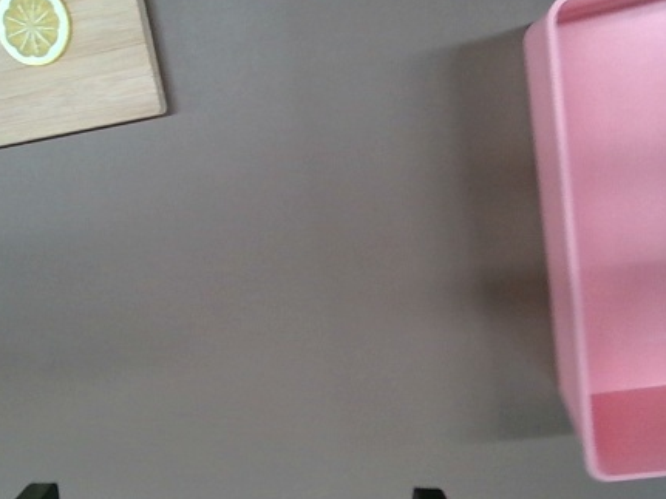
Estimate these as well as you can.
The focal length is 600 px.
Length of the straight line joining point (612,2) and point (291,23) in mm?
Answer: 214
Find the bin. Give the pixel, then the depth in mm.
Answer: (649,220), 474 millimetres
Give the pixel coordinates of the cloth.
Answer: no cloth visible
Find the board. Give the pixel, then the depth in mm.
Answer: (93,71), 454 millimetres
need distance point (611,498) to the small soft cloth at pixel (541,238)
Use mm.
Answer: small soft cloth not visible
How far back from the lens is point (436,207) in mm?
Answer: 482
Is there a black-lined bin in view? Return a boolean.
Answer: false
